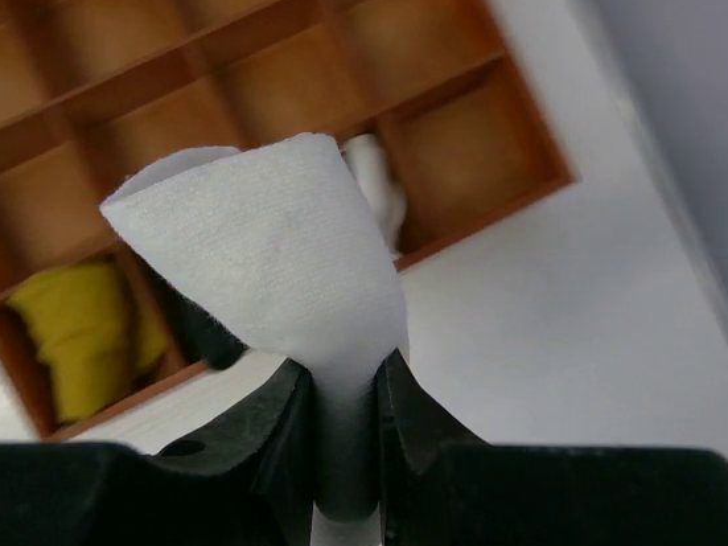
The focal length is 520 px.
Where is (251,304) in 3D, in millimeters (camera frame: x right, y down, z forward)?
(-24, 7, 111)

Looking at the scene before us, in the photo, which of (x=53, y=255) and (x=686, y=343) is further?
(x=686, y=343)

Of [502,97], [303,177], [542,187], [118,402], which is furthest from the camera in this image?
[502,97]

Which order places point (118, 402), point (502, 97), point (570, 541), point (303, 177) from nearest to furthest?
point (570, 541)
point (303, 177)
point (118, 402)
point (502, 97)

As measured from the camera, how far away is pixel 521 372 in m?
0.350

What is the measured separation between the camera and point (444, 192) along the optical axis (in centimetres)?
34.5

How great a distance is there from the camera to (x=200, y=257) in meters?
0.107

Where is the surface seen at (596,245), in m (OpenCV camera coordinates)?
(0.161, -0.019, 0.358)

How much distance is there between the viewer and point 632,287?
14.11 inches

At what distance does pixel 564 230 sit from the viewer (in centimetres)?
35.7

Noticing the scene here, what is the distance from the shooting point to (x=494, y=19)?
1.046 feet

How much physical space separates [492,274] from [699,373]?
0.166 m

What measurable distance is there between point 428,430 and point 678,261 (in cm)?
35.1

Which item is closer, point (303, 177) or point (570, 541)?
point (570, 541)

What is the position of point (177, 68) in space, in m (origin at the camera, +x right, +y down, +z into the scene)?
(-0.110, -0.121, 0.311)

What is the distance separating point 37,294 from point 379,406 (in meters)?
0.259

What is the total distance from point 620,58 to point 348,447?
39.9 centimetres

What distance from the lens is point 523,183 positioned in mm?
350

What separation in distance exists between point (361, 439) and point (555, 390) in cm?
30.7

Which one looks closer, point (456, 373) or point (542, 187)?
point (542, 187)

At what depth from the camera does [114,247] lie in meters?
0.295

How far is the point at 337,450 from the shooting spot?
0.108 meters

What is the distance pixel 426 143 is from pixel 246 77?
0.124m
